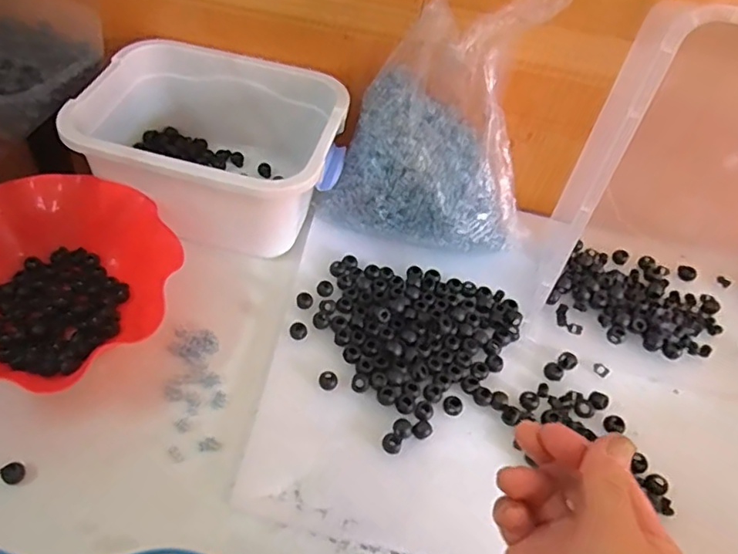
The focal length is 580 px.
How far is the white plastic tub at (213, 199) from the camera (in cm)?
60.6
